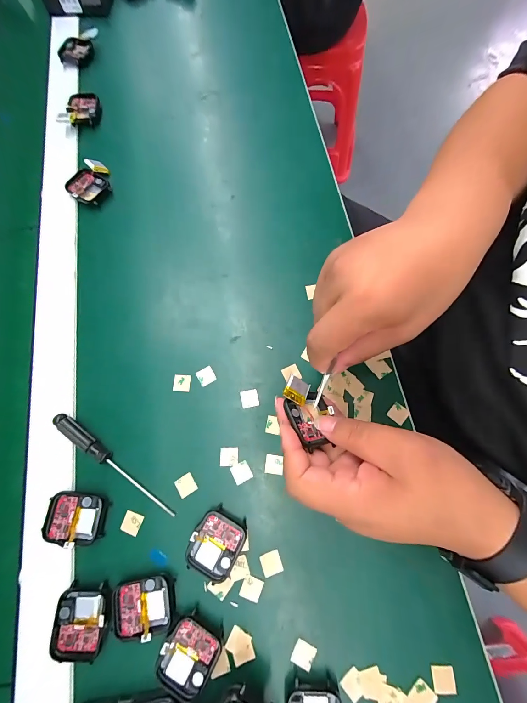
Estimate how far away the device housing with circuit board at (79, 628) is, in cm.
21.4
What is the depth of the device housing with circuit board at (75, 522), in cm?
23.5
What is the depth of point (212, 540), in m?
0.223
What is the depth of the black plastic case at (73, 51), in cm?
40.1
